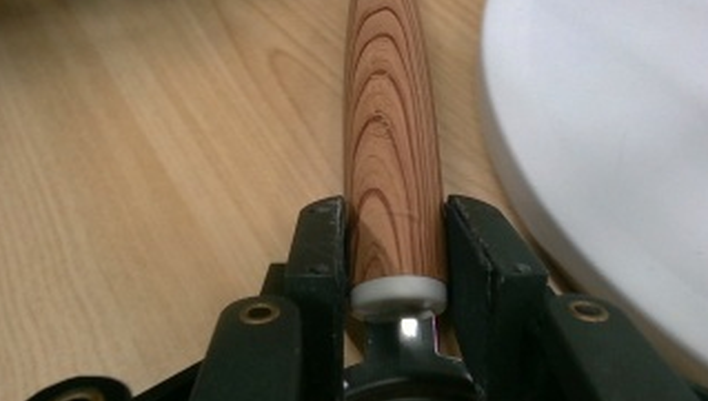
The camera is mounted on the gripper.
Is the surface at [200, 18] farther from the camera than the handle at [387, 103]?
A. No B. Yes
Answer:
B
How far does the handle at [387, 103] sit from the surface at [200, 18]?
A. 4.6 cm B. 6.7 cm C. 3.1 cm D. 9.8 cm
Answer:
D
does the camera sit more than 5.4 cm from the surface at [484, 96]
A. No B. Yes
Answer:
B
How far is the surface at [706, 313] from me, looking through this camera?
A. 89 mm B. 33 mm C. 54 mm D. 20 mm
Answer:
A
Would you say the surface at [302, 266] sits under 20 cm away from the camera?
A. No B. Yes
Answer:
B
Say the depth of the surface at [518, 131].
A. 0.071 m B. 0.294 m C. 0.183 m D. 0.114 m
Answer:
D
